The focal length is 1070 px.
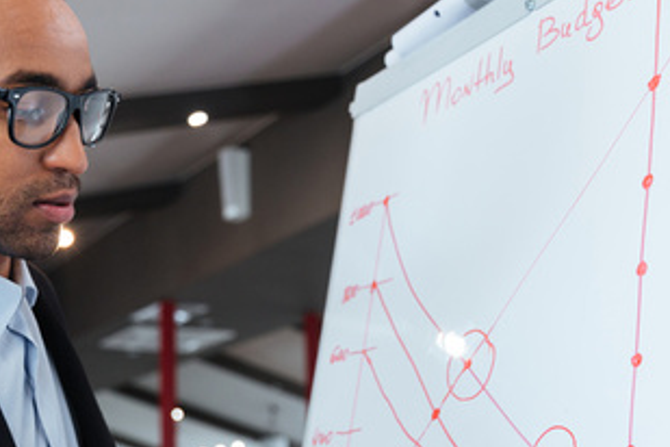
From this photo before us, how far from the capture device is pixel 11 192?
1.08 meters

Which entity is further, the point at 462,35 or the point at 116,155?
the point at 116,155

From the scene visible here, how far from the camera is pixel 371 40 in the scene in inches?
206

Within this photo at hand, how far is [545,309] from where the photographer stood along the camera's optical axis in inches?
42.1

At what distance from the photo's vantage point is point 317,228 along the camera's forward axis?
5821mm

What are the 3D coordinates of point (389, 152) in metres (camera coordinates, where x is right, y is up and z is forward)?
(0.08, 0.10, 1.49)

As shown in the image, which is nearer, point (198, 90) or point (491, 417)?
point (491, 417)

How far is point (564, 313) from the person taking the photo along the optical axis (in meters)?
1.04

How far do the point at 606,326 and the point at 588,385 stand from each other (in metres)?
0.06

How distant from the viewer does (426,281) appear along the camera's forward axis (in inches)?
50.8

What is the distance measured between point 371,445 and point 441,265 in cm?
23

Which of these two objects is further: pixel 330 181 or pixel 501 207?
pixel 330 181

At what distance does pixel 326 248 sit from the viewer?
244 inches

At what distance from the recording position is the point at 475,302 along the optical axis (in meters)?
1.18

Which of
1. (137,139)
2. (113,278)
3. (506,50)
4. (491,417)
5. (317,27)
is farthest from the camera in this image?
(113,278)

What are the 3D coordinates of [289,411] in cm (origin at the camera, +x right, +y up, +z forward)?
(-60, -247, 1405)

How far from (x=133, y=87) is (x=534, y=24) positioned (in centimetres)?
427

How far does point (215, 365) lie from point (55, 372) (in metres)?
11.6

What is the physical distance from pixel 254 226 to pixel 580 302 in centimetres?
534

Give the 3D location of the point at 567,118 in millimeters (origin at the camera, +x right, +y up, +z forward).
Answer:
(246, 111, 1134)

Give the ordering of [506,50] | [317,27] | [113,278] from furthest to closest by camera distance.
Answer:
[113,278], [317,27], [506,50]

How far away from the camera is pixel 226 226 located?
21.8 ft

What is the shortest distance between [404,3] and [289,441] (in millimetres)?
10966
